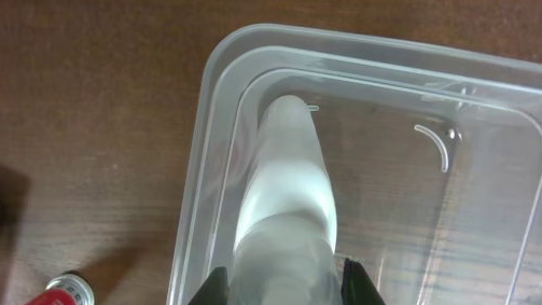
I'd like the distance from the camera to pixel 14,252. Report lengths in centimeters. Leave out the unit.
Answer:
24.0
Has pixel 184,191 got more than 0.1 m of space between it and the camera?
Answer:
Yes.
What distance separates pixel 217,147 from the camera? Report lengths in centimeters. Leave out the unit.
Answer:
21.5
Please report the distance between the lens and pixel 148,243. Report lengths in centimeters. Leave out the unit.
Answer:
22.7
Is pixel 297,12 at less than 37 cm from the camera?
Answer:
Yes.
